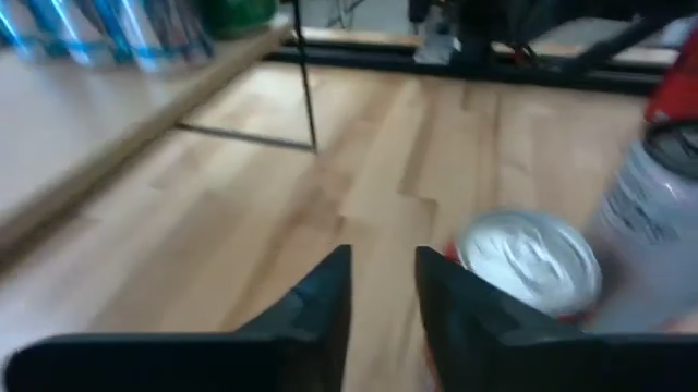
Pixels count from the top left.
Is the blue can located at (25, 23) positioned to the left or right of the gripper in this frame?
left
Up or down, and how much, to bring the fingers in line with the blue can located at (25, 23) in the wrist camera picture? I need it in metres. Number only. Count up as positive.
+0.088
How far off is the silver-topped can located at (519, 246) from whoever took this picture? I need it in metres. Number only.
0.144
Move the end effector until it points at the black lid located at (670, 136) — how far in each direction, sideways and vertical? I need it in metres. Number only. Count left and up as positive.
(-0.120, +0.031)
The silver-topped can located at (519, 246), left of the hand or right of it?
right
